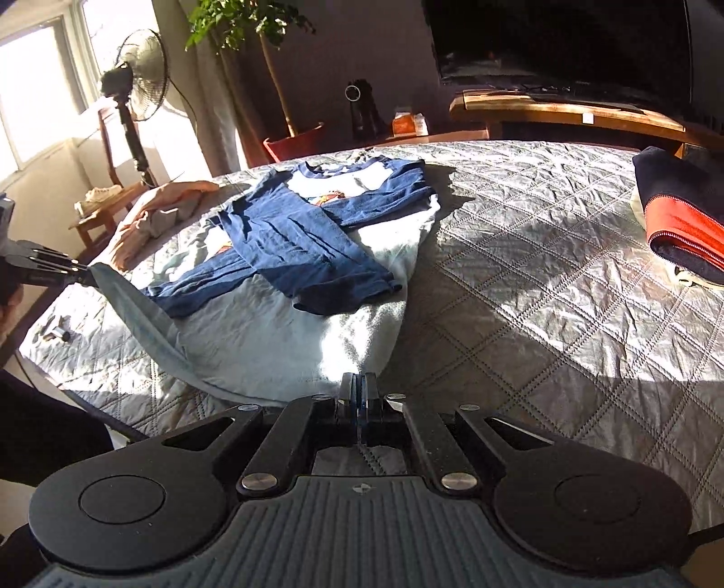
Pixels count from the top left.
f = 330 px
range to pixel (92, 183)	1852 millimeters
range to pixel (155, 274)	458 millimeters
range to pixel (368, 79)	1085 millimeters
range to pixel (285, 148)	1149 millimeters
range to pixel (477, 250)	326 millimeters
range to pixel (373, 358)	235 millimeters
